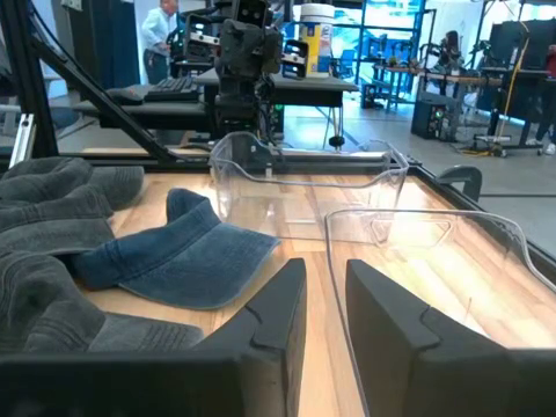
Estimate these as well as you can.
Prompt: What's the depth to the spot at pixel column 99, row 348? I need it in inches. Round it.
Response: Roughly 10 in from the viewpoint.

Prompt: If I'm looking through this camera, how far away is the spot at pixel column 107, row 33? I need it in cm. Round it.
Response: That's 382 cm.

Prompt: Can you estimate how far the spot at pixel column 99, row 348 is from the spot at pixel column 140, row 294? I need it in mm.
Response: It comes to 117 mm.

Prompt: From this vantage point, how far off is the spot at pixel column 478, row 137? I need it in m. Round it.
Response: It's about 4.53 m away.

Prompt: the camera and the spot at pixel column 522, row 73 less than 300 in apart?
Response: Yes

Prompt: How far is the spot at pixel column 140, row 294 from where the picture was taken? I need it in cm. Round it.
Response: 38 cm.

